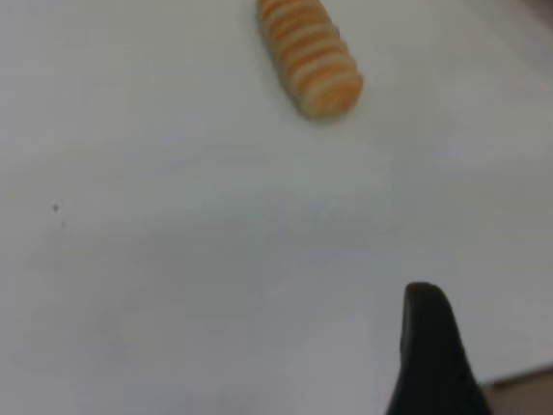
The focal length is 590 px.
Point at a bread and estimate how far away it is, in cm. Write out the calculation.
Pixel: (316, 67)
Edges: (276, 65), (337, 31)
Size in the image = √((337 - 276)² + (65 - 31)²) = 70 px
True size ≈ 6.3 cm
Depth = focal length × true size / size in the image = 590 × 6.3 / 70 = 53.1 cm
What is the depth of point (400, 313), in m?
0.110
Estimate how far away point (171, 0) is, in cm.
57.6
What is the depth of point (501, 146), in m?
0.530
